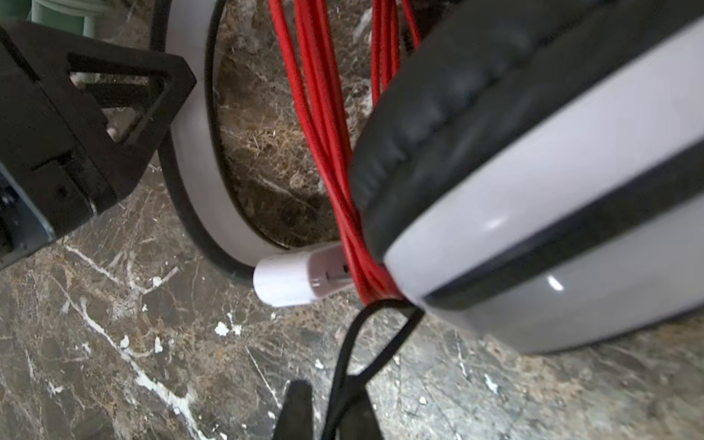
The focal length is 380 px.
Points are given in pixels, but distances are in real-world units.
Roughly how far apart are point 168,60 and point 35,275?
0.928ft

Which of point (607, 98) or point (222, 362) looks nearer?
point (607, 98)

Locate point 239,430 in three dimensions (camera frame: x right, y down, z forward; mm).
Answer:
(-64, 110, 220)

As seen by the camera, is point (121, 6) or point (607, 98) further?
point (121, 6)

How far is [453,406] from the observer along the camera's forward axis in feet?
0.532

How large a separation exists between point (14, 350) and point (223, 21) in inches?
14.75

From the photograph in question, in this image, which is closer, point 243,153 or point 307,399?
point 307,399

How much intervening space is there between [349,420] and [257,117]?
0.159 m

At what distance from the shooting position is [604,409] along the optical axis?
138 mm

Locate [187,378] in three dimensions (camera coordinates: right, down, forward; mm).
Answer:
(-103, 92, 240)

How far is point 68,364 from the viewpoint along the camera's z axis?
312 mm

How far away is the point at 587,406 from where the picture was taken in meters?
0.140

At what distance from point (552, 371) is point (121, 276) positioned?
0.269 metres

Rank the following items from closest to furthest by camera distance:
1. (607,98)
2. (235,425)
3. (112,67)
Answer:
(607,98) → (112,67) → (235,425)

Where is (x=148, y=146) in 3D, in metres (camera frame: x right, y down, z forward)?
(-0.090, -0.030, 0.158)

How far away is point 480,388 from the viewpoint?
157 millimetres

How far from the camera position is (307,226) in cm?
19.0

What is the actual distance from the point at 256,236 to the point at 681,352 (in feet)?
0.556

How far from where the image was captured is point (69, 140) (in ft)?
0.387

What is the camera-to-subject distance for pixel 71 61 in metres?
0.139

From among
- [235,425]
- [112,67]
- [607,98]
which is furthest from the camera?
[235,425]

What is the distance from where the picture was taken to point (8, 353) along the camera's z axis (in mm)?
371

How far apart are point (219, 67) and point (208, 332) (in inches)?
5.83
